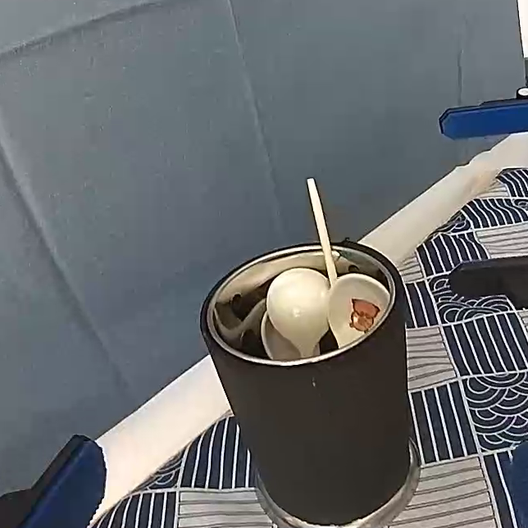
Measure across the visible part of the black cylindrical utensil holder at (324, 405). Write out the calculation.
True size ≈ 9.7 cm
Edge pixels: (228, 401), (406, 386)
Size in the image = √((406 − 228)² + (401 − 386)²) = 179 px
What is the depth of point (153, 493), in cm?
35.3
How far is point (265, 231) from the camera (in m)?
0.460
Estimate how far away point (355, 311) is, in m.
0.281
